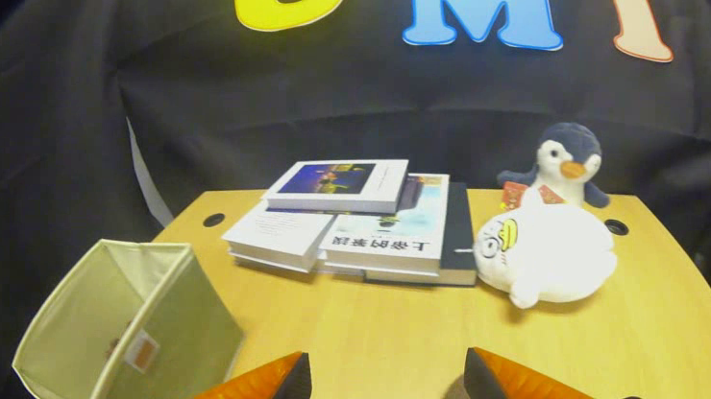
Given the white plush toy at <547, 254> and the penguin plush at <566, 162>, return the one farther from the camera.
The penguin plush, it's more distant.

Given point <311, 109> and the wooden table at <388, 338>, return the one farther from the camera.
Point <311, 109>, it's more distant.

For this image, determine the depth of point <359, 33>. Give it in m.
Its depth is about 0.552 m.

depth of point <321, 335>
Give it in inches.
About 13.5 in.

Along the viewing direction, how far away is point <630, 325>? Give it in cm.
Its depth is about 24.2 cm.

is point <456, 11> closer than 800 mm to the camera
Yes.

